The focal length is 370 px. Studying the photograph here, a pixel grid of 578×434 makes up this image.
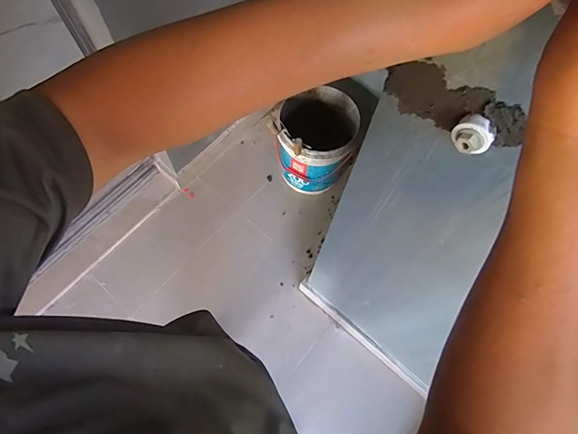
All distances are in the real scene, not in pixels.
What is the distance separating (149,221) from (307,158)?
772 millimetres

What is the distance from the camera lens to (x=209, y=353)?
0.428 metres

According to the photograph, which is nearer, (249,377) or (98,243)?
(249,377)

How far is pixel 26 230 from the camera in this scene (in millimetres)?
223

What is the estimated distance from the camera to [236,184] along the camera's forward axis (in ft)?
5.623

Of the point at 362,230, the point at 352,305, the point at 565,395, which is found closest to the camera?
the point at 565,395

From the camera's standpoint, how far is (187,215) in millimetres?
1656

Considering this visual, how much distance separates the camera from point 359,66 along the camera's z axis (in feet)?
0.764

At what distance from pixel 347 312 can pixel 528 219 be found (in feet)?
3.760

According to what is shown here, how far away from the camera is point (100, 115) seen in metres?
0.236

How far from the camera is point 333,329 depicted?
144.7 cm

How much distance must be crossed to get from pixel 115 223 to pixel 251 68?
5.128ft

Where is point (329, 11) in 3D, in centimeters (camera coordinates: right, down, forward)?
(2.3, -11.9, 21.5)

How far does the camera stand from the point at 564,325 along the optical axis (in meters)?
0.218

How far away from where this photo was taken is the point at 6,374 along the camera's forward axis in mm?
224

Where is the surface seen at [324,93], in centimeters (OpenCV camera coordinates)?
(13.7, -48.6, 147.4)

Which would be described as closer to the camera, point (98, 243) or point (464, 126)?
point (464, 126)

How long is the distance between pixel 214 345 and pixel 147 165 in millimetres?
1415

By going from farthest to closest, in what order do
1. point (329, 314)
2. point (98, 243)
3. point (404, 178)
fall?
point (98, 243), point (329, 314), point (404, 178)

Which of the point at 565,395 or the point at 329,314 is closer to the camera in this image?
the point at 565,395

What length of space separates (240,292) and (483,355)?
1.338 m

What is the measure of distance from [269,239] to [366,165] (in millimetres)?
1079

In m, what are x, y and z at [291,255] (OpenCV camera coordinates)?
(0.010, 0.163, 1.576)
